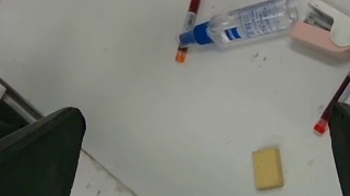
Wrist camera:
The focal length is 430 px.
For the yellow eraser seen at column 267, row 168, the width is 2.5cm.
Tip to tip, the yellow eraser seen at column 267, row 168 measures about 3.5cm.
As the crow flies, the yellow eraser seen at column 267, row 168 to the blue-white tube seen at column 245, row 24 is 13.6cm.
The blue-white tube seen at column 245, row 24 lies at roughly 41.5cm from the camera.
